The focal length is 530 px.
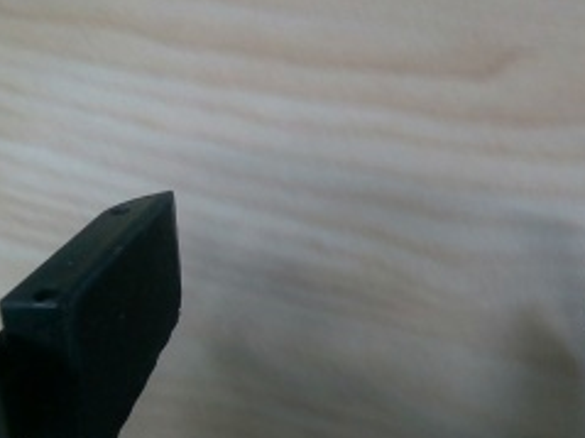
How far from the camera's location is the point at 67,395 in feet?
0.219

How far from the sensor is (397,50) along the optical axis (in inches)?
5.81

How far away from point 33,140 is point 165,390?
7.7 centimetres

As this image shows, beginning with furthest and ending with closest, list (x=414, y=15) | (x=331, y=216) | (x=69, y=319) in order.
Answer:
(x=414, y=15)
(x=331, y=216)
(x=69, y=319)

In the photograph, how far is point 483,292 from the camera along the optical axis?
0.117 meters

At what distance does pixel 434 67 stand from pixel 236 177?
6.3 centimetres

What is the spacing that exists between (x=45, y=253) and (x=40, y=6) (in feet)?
0.275

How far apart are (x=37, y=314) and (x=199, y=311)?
0.060m

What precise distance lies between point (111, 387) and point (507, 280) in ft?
0.282

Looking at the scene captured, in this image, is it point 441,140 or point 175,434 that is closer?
point 175,434

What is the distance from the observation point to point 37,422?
68mm

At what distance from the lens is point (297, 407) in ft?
0.366

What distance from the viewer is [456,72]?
0.143m

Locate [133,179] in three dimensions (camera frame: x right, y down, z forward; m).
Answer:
(-0.040, -0.010, 0.138)

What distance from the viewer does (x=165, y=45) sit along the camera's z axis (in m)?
0.156

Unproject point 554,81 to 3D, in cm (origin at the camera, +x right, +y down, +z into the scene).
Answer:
(7.2, -3.7, 13.9)

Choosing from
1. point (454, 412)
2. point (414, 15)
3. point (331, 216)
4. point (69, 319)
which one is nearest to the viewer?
point (69, 319)

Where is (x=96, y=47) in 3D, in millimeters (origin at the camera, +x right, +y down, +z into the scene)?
(-57, -50, 158)

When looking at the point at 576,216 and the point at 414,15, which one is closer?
the point at 576,216

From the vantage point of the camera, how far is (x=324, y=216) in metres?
0.129

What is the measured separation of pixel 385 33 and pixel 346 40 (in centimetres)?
1.2

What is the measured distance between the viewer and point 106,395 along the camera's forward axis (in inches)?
2.84

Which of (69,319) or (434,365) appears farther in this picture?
(434,365)
